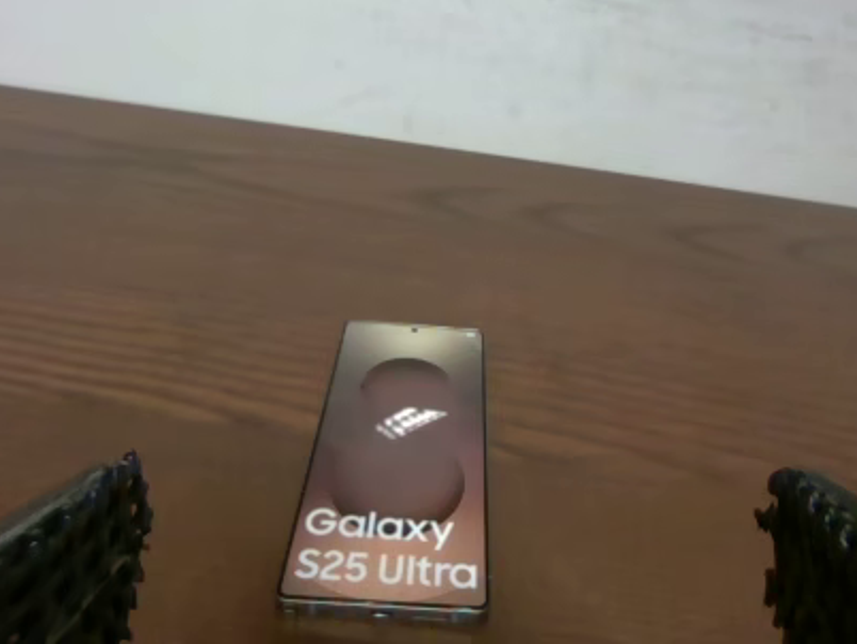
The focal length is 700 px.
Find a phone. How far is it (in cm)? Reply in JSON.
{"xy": [389, 549], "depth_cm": 26.0}
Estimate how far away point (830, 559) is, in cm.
8.0
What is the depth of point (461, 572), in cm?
25.5
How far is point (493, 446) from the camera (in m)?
0.324
